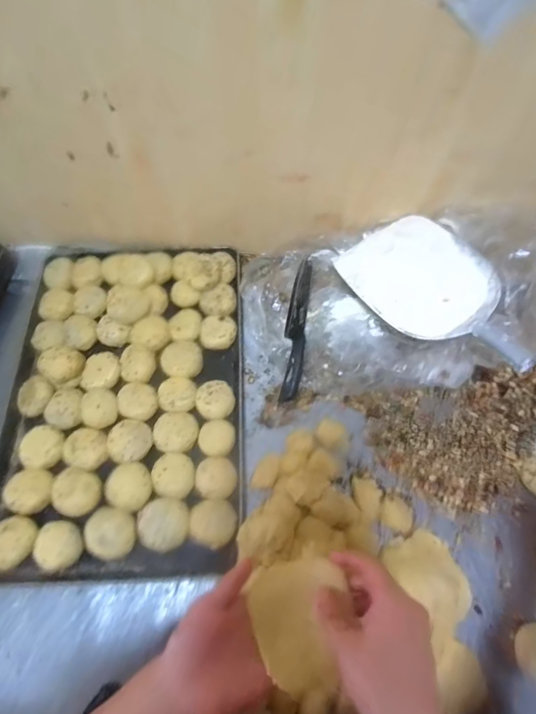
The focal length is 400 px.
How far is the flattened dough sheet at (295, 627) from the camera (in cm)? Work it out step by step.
Endpoints: (296, 559), (295, 698)
Physical span ≈ 12.4 cm
Apparent span = √((296 - 295)² + (698 - 559)²) = 139 px
Depth = focal length · physical span / apparent span = 400 · 12.4 / 139 = 35.7 cm
